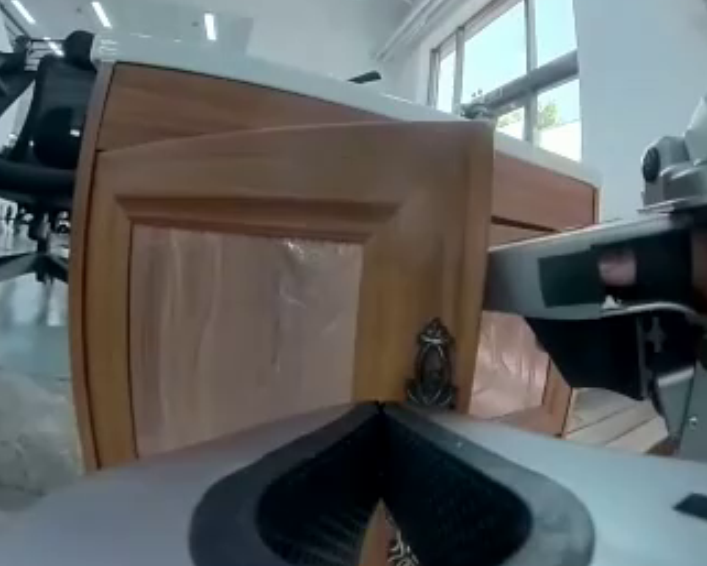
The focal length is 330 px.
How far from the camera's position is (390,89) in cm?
479.3

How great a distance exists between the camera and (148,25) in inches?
139.09

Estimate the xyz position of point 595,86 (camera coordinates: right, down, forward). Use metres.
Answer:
(1.687, -1.346, 1.746)

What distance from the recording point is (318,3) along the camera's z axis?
3.967 meters

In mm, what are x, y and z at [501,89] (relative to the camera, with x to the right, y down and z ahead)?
(1542, -2023, 2942)

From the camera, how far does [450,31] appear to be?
144.22 inches

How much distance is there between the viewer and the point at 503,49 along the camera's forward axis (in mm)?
2969

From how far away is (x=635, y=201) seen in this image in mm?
1586

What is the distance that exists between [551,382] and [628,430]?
549 millimetres

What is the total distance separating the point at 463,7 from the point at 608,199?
323.7 centimetres

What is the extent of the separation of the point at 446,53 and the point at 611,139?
3.262 m

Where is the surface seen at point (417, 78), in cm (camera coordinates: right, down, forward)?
(90.2, -294.7, 419.7)

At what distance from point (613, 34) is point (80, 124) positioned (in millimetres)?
3051

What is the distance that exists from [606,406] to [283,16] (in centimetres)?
555.2

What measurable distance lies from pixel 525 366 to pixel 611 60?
2560 millimetres

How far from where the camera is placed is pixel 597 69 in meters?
1.704

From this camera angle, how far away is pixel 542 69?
241.5 cm

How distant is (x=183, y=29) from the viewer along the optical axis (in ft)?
12.231
